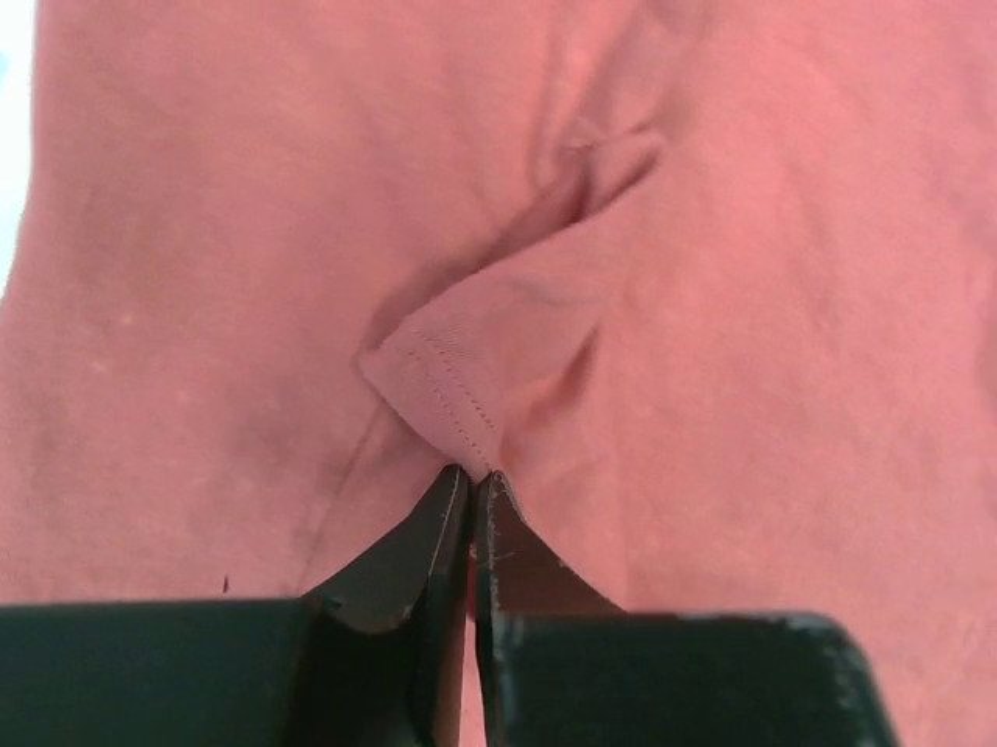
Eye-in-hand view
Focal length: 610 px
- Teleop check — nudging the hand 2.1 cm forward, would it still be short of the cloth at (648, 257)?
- Yes.
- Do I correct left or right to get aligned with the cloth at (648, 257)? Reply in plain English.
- The cloth at (648, 257) lies to the gripper's right.
